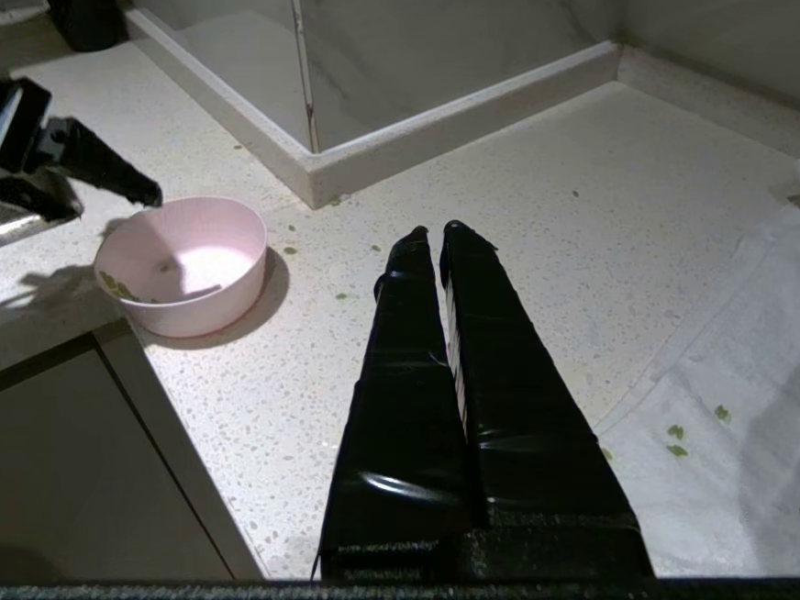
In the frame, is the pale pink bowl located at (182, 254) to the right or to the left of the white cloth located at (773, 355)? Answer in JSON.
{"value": "left"}

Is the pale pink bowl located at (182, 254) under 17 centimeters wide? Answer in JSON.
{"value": true}

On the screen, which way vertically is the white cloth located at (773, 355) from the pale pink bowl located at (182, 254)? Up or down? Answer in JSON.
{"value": "down"}

